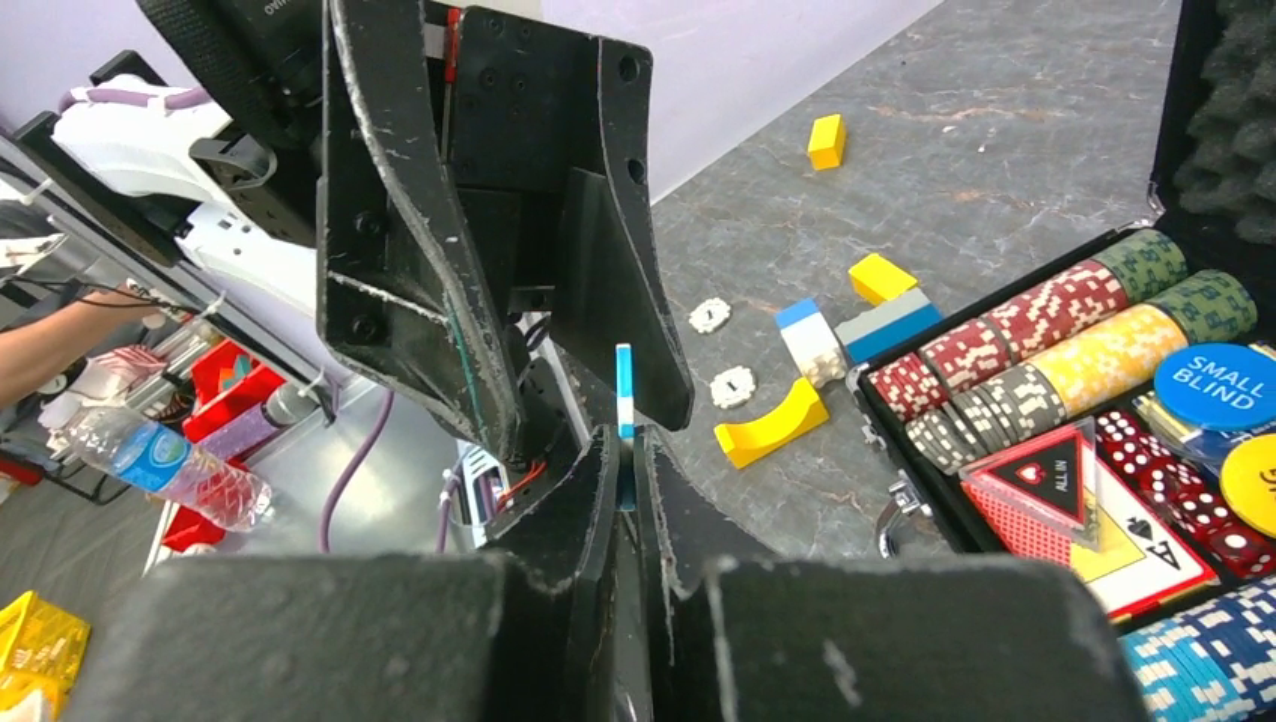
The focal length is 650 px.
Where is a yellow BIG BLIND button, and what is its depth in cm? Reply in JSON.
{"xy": [1246, 480], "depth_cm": 28.9}
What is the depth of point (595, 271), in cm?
20.0
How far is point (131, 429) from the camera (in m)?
0.590
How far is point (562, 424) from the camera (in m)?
0.563
